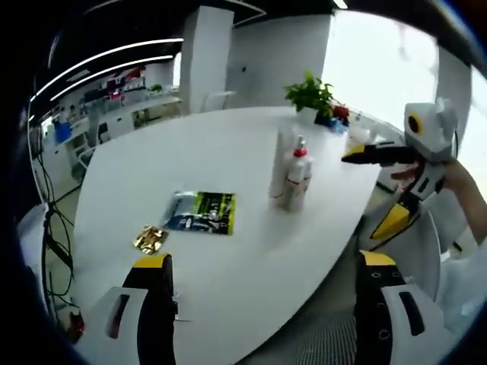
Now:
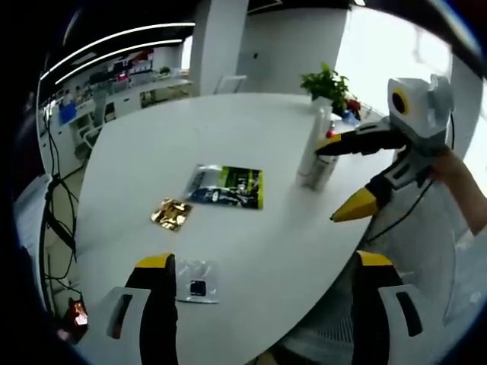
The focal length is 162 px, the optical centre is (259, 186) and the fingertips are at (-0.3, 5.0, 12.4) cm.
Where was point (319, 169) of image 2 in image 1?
[289, 190]
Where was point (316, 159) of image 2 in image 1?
[286, 180]
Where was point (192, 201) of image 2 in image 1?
[168, 228]
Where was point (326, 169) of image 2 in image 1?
[298, 189]
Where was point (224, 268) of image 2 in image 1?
[196, 291]
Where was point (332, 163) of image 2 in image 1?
[303, 182]
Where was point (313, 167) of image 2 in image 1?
[283, 188]
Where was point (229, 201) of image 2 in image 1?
[200, 228]
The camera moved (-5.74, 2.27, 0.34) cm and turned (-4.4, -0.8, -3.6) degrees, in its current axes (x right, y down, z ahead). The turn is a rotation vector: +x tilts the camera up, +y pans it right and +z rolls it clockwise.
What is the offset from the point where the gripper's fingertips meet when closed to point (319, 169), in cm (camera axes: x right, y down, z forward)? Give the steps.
In image 1: (289, 190)
Lens distortion: too large to triangulate
Depth: about 32.0 cm
Right of the camera: about 12.7 cm
Down from the camera: about -3.7 cm
From the fingertips = (right, down, depth) - fingertips = (12.7, -3.7, 32.0) - (-0.3, 5.0, 12.4) = (13.0, -8.7, 19.6) cm
Between the fingers? no
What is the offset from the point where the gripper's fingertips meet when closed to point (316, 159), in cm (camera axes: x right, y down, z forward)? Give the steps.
In image 1: (286, 180)
Lens distortion: too large to triangulate
Depth: about 31.4 cm
Right of the camera: about 11.8 cm
Down from the camera: about -5.6 cm
From the fingertips = (right, down, depth) - fingertips = (11.8, -5.6, 31.4) - (-0.3, 5.0, 12.4) = (12.1, -10.6, 19.0) cm
Between the fingers? no
